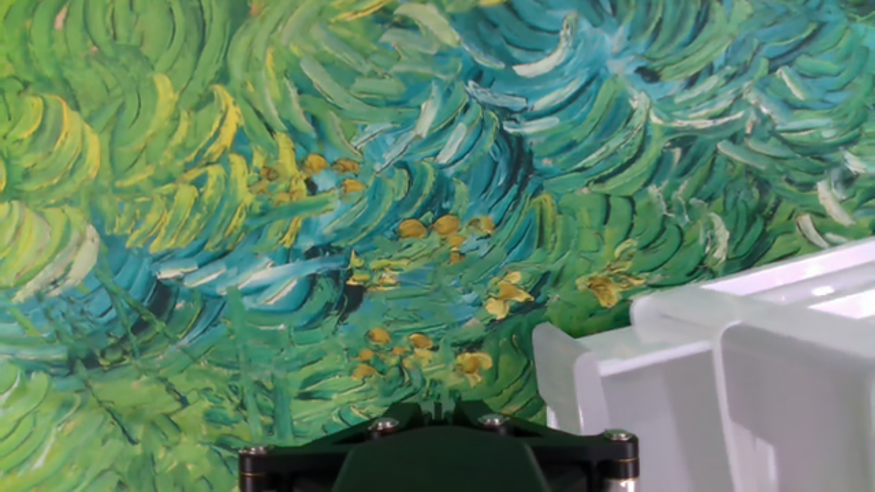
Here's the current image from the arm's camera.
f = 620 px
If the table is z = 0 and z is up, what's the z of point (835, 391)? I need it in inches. 6.7in
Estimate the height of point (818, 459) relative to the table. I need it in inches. 6.1in
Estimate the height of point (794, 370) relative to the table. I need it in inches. 5.8in
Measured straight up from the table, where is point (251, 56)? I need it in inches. 0.0in
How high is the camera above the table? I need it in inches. 14.5in
